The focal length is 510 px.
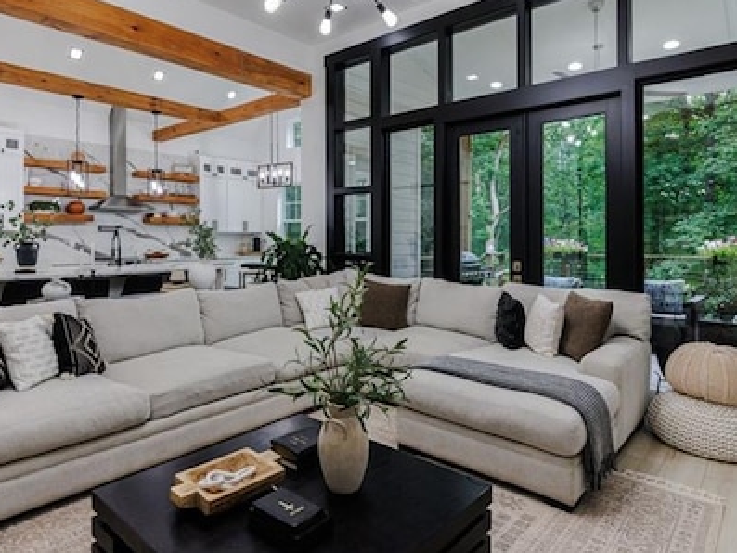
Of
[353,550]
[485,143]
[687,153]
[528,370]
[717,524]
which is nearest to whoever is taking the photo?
[353,550]

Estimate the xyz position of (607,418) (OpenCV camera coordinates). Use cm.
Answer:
(119, 70, 271)

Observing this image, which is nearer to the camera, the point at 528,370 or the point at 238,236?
the point at 528,370

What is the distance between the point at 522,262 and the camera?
177 inches

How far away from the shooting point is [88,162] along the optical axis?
747cm

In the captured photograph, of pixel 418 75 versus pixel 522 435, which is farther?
pixel 418 75

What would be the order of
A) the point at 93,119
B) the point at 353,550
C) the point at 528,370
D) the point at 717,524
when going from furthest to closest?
1. the point at 93,119
2. the point at 528,370
3. the point at 717,524
4. the point at 353,550

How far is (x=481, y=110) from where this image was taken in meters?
4.58

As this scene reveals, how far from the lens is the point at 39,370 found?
2651mm

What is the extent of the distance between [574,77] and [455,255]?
1.84m

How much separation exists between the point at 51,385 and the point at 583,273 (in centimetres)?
380

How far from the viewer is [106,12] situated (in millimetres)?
3810

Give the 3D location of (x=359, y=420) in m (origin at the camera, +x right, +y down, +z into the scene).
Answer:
(-0.04, 0.50, 1.83)

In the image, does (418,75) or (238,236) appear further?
(238,236)

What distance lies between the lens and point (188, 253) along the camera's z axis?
890 cm

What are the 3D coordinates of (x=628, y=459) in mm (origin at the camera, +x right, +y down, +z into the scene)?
(1470, 1029, 3122)

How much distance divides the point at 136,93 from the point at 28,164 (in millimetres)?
1860

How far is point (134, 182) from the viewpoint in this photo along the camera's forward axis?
26.6 feet

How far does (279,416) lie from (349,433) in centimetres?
173

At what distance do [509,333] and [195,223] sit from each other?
6.73 meters

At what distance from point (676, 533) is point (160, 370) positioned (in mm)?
2682

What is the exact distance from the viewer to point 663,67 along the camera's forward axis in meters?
3.67

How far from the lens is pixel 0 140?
6408 mm
